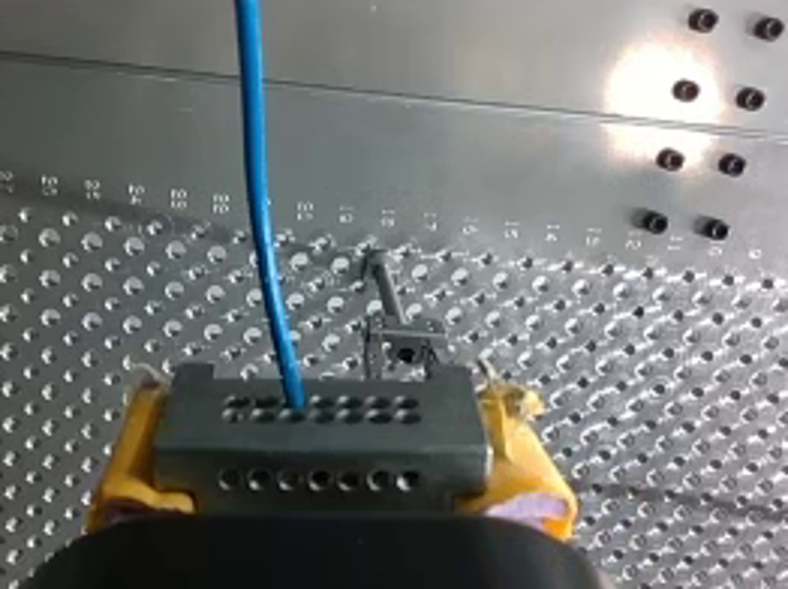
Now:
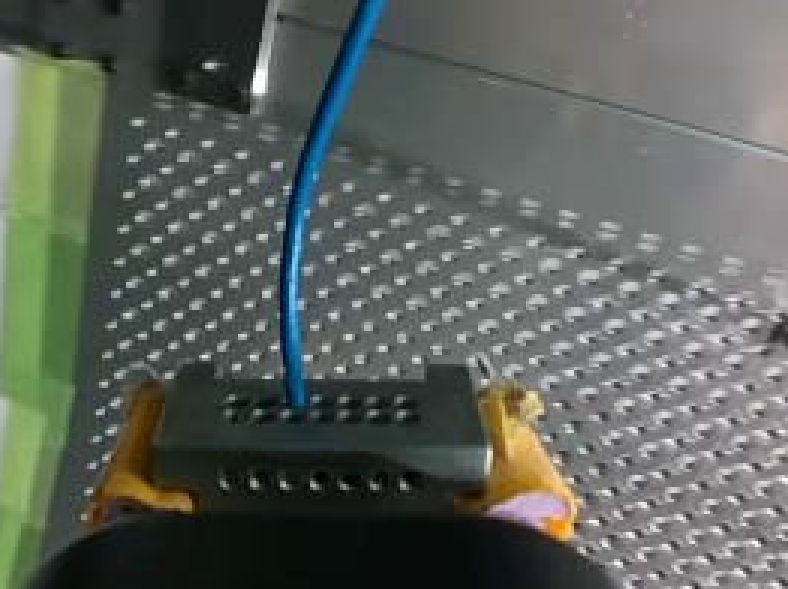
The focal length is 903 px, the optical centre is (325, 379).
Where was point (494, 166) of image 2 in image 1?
[43, 152]
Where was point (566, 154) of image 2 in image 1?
[112, 126]
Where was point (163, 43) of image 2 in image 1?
out of view
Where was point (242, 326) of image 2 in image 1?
out of view
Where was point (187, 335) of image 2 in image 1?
out of view
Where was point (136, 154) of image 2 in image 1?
out of view
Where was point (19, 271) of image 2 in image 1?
out of view
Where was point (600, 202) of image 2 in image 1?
[161, 170]
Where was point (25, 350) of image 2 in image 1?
out of view
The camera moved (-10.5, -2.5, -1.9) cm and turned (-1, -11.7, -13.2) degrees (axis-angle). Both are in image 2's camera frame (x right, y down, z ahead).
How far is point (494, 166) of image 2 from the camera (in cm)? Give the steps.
Same point in image 1: (43, 152)
Lens distortion: small
Without the rotation = (43, 152) rotated by (1, 11.7, 13.2) degrees = (292, 108)
Shift in x = 292 - 494 = -202 px
Pixels from centre = 292 - 325 = -33 px
Depth = (focal length * move right - pixels from centre * move ahead) / shift = (903 * (-10.5) - (-33) * (-1.9)) / (-202) = (-9481.5 - 62.7) / (-202) = -9544.2 / (-202) = 47.2 cm
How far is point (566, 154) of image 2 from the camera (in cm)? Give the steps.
Same point in image 1: (112, 126)
Lens distortion: small
Without the rotation = (112, 126) rotated by (1, 11.7, 13.2) degrees = (362, 94)
Shift in x = 362 - 566 = -204 px
Pixels from centre = 362 - 325 = 37 px
Depth = (focal length * move right - pixels from centre * move ahead) / shift = (903 * (-10.5) - 37 * (-1.9)) / (-204) = (-9481.5 - (-70.3)) / (-204) = -9411.2 / (-204) = 46.1 cm
